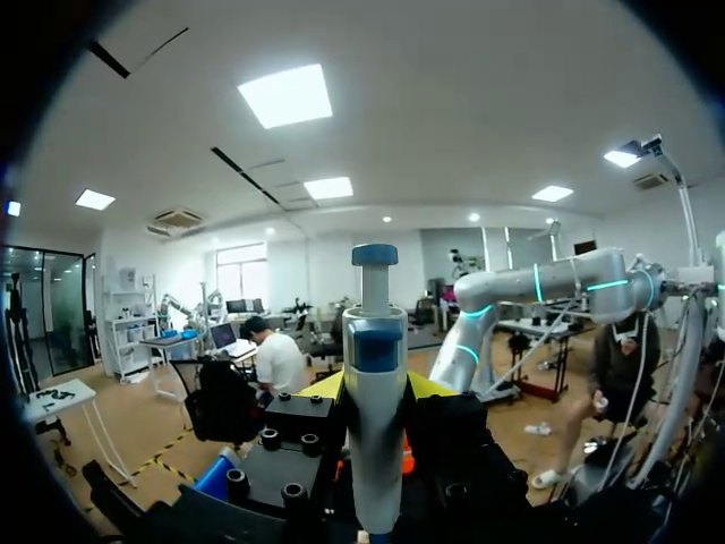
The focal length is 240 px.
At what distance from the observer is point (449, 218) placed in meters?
4.62

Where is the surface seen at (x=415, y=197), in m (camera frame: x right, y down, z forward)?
(0.678, -1.423, 3.768)

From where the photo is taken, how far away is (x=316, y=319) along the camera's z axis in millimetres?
4253

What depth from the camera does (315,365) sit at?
3679 mm

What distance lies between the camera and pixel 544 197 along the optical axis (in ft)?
11.14

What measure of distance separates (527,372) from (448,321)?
92.67 inches

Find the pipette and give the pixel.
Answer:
(372, 374)

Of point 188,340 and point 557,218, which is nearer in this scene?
point 188,340

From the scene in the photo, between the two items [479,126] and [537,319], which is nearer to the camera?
[479,126]

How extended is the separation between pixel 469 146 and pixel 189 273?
19.951 ft

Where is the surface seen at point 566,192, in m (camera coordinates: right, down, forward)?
(3.437, -1.637, 3.030)

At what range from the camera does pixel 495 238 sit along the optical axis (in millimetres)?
5534

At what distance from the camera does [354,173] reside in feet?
9.14

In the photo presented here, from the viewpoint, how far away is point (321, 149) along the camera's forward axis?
2110 millimetres

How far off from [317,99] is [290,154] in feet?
3.07

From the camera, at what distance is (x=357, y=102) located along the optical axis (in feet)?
4.87

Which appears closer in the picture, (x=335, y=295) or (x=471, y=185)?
(x=471, y=185)

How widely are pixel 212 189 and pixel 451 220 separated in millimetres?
4461
